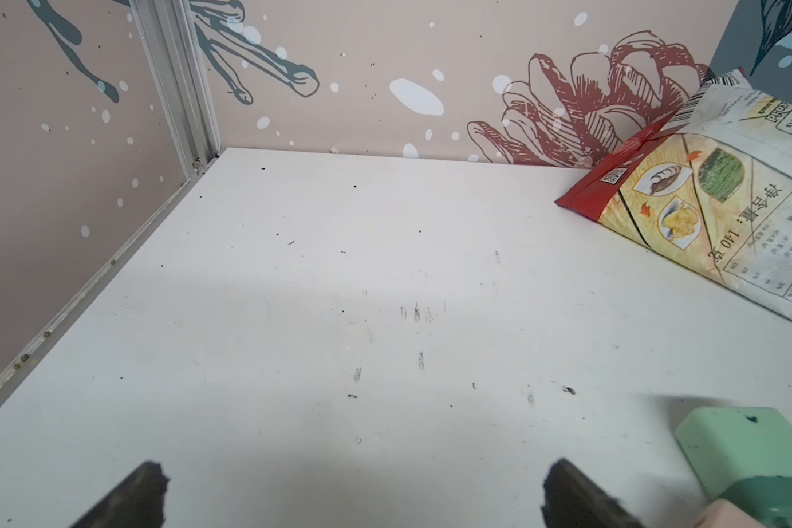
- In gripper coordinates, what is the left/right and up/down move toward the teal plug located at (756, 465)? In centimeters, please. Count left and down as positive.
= [-17.3, 5.9]
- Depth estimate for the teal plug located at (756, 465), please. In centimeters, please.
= 16.4
